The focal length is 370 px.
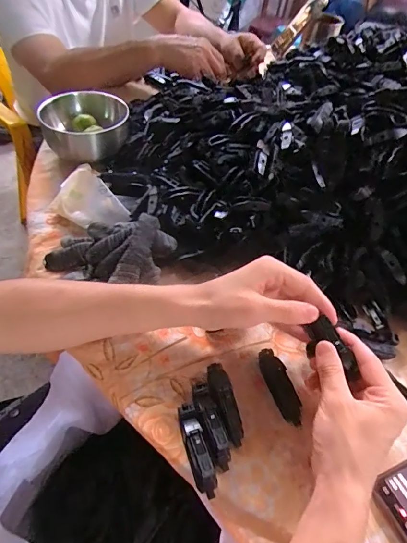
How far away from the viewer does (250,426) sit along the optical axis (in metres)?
0.34

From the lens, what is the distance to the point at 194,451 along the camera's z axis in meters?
0.31

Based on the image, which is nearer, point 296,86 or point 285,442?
point 285,442

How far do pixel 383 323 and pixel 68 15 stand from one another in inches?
29.68

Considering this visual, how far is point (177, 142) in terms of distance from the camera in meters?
0.52

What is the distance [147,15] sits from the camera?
95.2 cm

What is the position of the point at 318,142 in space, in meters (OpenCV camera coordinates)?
(0.146, -0.163, 0.465)

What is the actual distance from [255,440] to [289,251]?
8.95 inches

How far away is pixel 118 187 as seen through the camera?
49.6cm

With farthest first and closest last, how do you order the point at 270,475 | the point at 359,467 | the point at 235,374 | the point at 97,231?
the point at 97,231
the point at 235,374
the point at 270,475
the point at 359,467

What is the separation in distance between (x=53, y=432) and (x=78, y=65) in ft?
2.00

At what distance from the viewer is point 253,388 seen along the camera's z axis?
1.208 feet

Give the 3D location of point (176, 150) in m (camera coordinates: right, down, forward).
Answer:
(-0.037, -0.168, 0.512)

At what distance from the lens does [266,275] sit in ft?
1.13

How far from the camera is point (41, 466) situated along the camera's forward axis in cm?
50.2

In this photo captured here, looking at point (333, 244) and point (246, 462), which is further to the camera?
point (333, 244)

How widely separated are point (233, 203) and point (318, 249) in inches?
4.71

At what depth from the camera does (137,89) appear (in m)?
0.71

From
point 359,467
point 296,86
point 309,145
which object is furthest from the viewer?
point 296,86

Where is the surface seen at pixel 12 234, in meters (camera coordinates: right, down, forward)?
(-0.706, -0.136, 1.358)

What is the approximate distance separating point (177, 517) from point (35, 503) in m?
0.20

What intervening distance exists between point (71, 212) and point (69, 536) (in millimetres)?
423
